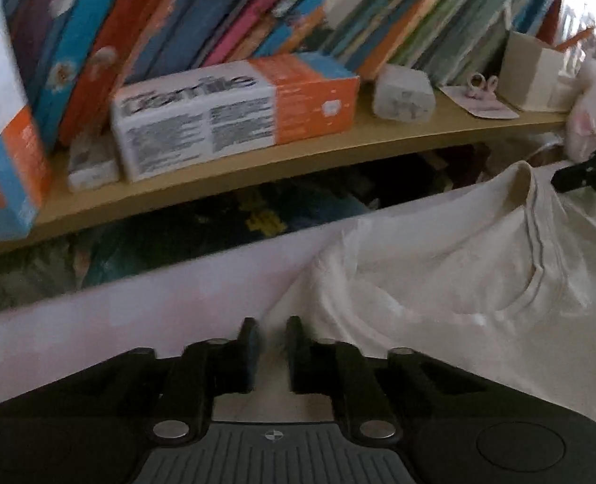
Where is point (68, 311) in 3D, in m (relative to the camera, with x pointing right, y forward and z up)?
(-0.129, 0.167, -0.040)

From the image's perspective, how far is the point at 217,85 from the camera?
7.08 inches

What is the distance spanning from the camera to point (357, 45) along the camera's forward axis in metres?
0.241

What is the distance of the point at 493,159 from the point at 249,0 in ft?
1.180

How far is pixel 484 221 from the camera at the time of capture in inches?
8.72

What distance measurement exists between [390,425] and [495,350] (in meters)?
0.128

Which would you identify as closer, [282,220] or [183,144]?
[183,144]

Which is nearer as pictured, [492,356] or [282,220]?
[492,356]

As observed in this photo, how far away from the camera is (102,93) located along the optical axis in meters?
0.183

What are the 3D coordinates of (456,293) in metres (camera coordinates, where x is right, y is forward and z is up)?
(0.086, 0.177, -0.028)

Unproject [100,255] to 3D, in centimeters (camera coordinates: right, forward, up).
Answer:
(-14.6, 23.3, -1.0)

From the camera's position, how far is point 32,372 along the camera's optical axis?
139 mm

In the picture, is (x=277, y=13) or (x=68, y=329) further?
(x=277, y=13)

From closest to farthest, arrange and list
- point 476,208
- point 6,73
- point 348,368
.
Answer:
point 348,368 < point 6,73 < point 476,208

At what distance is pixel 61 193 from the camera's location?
0.565ft

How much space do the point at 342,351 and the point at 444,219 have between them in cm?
15.3

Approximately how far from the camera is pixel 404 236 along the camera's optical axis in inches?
8.04

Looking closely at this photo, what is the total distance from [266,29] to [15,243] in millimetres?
208

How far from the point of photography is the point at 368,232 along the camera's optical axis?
0.202 meters

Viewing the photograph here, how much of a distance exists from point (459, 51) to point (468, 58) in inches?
0.58

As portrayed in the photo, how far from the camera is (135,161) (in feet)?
0.566

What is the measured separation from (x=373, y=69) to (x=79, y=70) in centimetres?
20.8

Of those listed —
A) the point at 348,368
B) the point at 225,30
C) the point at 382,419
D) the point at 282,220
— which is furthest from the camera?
the point at 282,220
